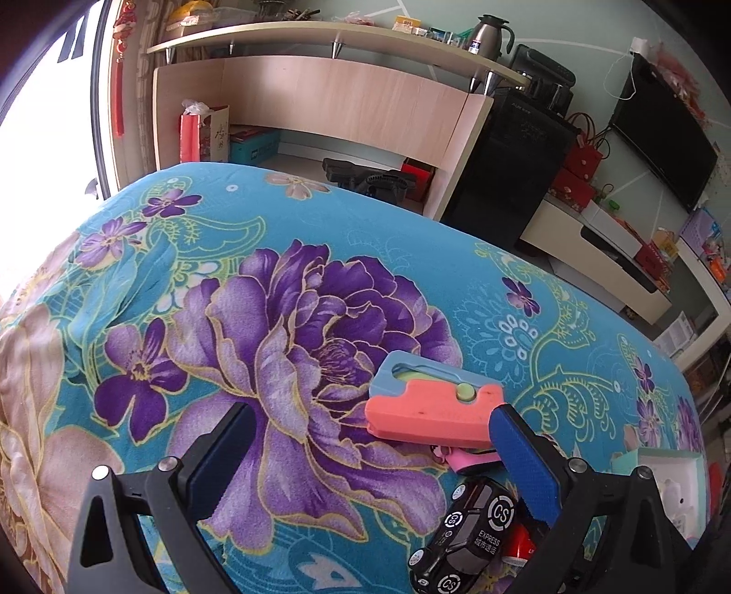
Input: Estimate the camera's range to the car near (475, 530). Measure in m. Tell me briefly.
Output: The car near (475, 530) is at a depth of 0.094 m.
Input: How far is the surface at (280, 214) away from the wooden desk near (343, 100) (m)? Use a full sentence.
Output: A straight line from the surface at (280, 214) to the wooden desk near (343, 100) would be 1.124 m long.
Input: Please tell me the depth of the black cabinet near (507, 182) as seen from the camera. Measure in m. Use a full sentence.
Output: The z-distance from the camera to the black cabinet near (507, 182) is 0.927 m.
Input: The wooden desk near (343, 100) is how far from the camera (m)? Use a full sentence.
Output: The wooden desk near (343, 100) has a depth from the camera of 0.945 m.
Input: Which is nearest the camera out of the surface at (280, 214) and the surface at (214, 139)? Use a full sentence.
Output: Of the surface at (280, 214) and the surface at (214, 139), nearest the camera position is the surface at (280, 214).
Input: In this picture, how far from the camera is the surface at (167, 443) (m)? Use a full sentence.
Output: The surface at (167, 443) has a depth from the camera of 0.105 m.
